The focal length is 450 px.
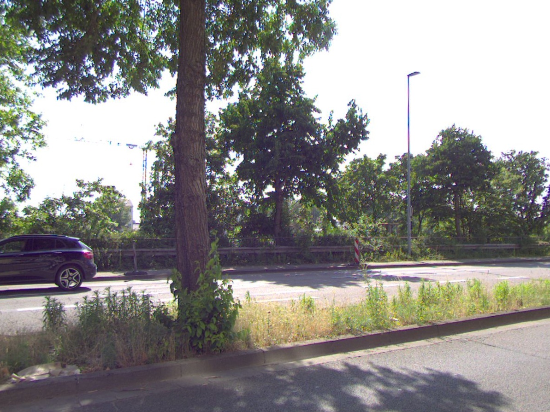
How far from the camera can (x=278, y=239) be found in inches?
906

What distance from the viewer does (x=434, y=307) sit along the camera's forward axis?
6.84 meters

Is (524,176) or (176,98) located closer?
(176,98)

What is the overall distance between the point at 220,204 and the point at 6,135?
1009 cm

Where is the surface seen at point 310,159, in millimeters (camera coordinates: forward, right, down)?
(22234, 1660, -2158)

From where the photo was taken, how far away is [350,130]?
76.2 ft

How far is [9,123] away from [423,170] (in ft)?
83.4

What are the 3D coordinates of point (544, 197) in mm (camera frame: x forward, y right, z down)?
(38896, 21355, -616)

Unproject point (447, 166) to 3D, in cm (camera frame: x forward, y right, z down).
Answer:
(3147, 1130, -250)

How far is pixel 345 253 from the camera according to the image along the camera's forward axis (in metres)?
23.9

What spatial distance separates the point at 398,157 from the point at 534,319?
28313 millimetres

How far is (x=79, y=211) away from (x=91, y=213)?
59 centimetres

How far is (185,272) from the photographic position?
5.63 m

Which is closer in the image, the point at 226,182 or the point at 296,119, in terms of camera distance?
the point at 296,119

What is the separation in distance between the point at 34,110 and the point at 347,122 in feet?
47.4

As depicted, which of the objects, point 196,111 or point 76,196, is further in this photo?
point 76,196

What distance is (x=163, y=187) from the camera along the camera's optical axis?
72.5ft

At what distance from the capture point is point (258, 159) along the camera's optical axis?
73.5 feet

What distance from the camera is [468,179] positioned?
29703 millimetres

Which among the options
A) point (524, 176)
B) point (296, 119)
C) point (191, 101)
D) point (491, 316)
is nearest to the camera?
point (191, 101)

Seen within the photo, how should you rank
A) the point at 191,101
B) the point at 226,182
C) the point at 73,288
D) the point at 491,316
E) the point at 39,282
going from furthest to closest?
the point at 226,182
the point at 39,282
the point at 73,288
the point at 491,316
the point at 191,101

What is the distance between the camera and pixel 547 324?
7357 millimetres

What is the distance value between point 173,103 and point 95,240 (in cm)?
777
